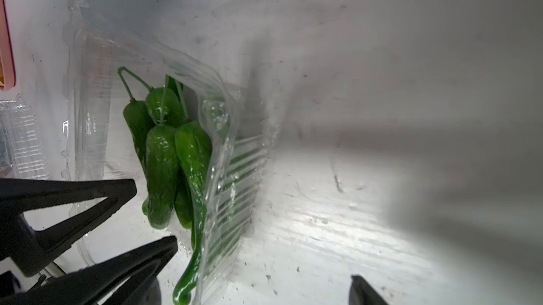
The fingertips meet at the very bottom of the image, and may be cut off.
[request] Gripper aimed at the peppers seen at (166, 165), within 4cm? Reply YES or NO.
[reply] NO
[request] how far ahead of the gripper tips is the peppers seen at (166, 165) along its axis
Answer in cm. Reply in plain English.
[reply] Only counting the approach direction, the peppers seen at (166, 165) are forward of the fingertip plane by 6.2cm.
